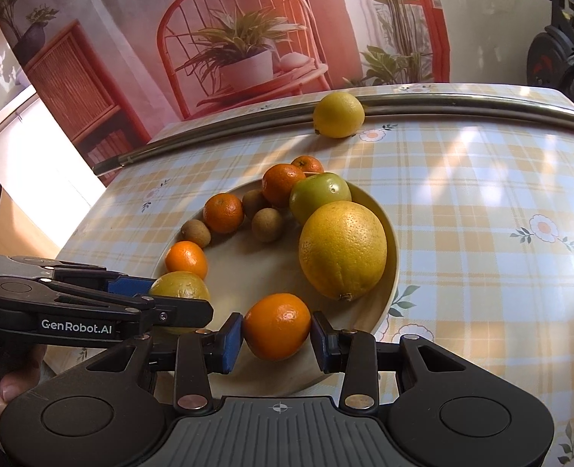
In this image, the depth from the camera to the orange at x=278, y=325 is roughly 0.122 m.
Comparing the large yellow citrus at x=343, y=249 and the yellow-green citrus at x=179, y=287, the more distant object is the yellow-green citrus.
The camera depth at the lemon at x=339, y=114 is 0.292 m.
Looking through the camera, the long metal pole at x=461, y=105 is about 0.276 m away.
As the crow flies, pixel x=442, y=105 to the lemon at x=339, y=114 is 0.137 m.
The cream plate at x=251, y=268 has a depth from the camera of 0.222 m.
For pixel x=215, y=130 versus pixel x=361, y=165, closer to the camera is pixel x=361, y=165.
